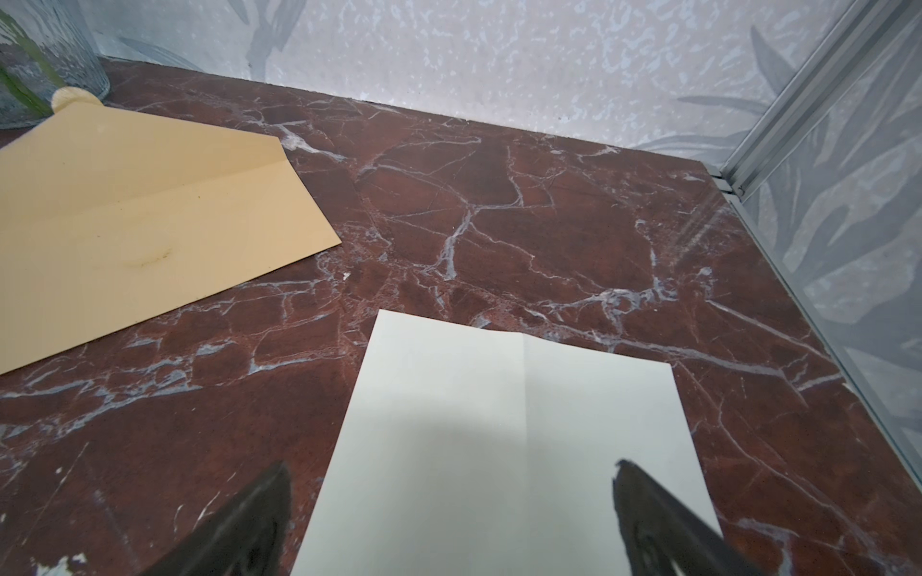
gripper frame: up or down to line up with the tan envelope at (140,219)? up
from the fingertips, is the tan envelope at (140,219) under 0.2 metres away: no
